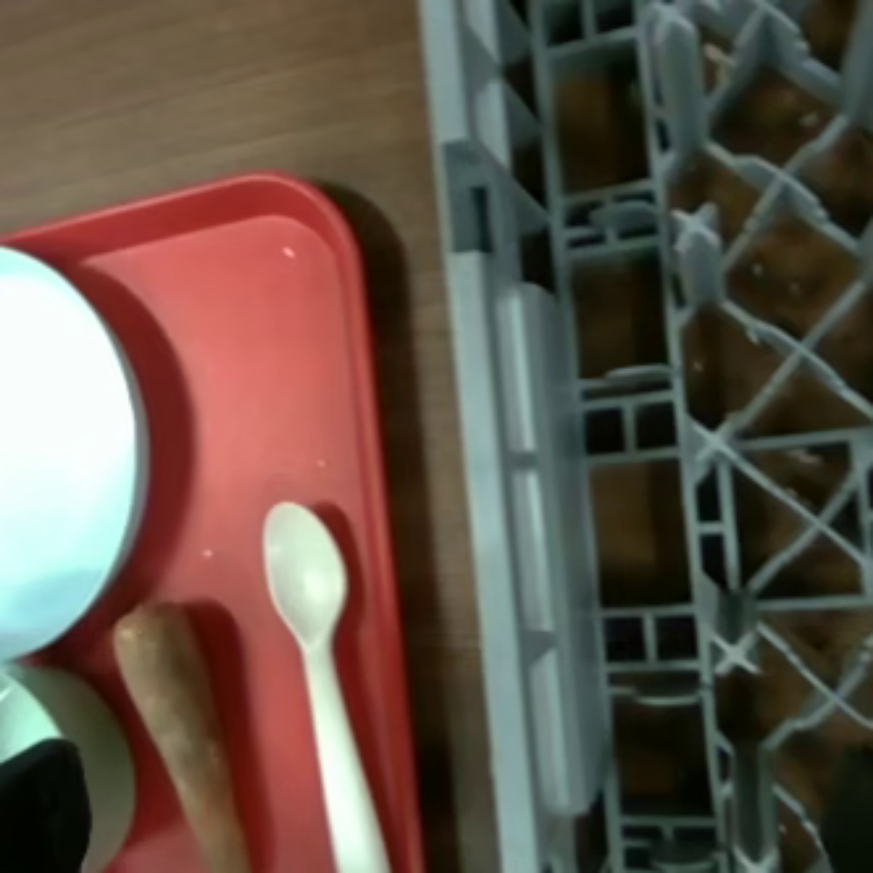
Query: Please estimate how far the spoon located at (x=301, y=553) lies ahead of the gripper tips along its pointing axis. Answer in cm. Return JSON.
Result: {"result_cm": 21.8}
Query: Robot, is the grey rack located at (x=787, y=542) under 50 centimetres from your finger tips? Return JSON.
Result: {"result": true}
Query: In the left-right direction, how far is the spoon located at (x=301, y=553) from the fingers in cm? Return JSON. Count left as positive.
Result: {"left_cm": 6.2}
